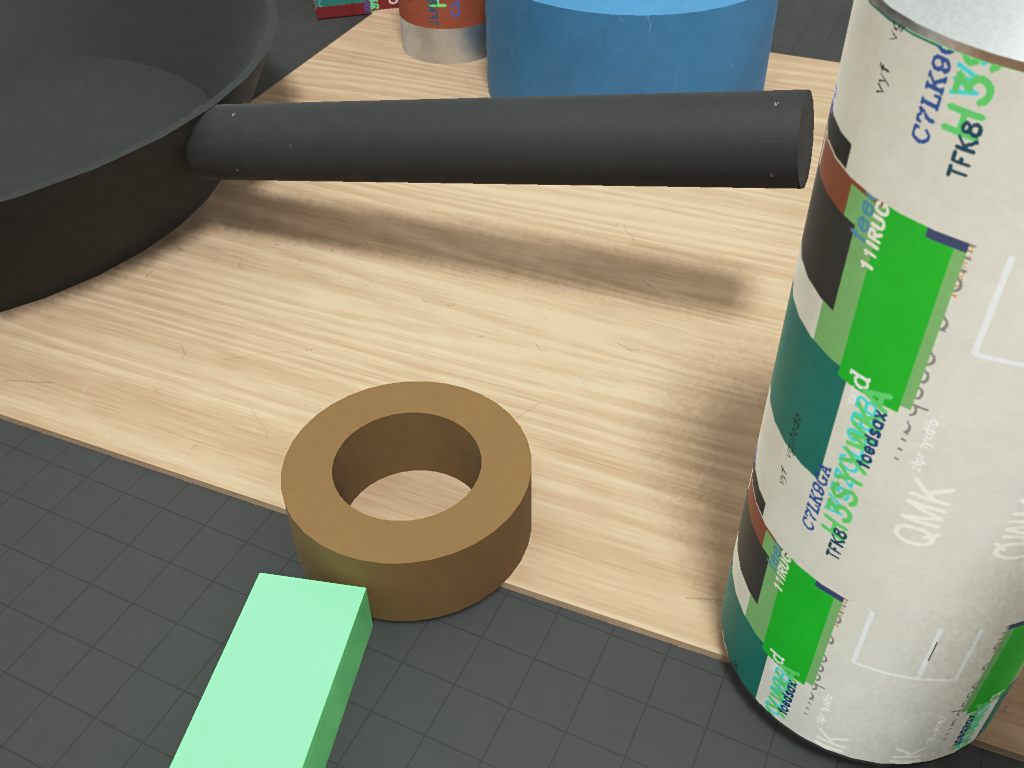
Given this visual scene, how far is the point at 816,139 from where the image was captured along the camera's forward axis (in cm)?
35.4

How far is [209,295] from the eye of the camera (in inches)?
11.29

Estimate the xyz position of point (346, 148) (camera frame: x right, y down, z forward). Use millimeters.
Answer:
(-44, -62, 257)

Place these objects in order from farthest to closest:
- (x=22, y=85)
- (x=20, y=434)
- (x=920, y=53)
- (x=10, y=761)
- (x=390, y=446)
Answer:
1. (x=22, y=85)
2. (x=20, y=434)
3. (x=390, y=446)
4. (x=10, y=761)
5. (x=920, y=53)

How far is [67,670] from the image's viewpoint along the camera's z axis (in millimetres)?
195

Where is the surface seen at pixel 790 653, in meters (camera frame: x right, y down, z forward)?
(0.047, 0.046, 0.165)

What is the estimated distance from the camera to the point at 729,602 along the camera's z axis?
18.5 centimetres

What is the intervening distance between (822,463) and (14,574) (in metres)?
0.174

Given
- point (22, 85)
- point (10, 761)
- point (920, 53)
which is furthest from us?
point (22, 85)

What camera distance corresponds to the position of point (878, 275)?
117 millimetres

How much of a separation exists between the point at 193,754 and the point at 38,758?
37mm

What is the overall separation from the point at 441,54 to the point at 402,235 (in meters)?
0.131

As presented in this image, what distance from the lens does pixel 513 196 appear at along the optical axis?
0.327 metres

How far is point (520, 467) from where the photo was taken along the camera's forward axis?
0.677ft

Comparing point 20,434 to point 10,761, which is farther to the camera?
point 20,434

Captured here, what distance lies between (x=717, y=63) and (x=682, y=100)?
0.129 meters

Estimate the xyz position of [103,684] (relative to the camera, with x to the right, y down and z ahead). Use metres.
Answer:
(-0.081, 0.060, 0.193)

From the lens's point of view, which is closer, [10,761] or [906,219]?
[906,219]

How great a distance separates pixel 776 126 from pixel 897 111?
0.108 m

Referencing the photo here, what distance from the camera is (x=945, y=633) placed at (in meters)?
0.145

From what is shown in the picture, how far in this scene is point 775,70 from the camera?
0.399 meters

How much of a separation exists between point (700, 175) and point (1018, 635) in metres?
0.119
